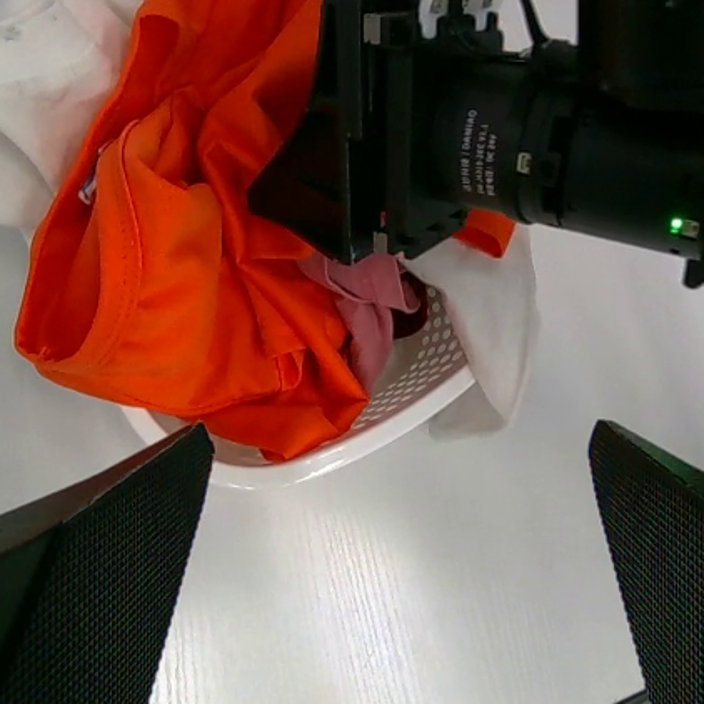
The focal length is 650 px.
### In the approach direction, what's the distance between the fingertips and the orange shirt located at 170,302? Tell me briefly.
Approximately 10.4 cm.

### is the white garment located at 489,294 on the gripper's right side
Yes.

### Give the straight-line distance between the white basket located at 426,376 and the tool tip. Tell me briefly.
Looks like 24.8 cm.

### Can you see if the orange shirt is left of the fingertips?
Yes.

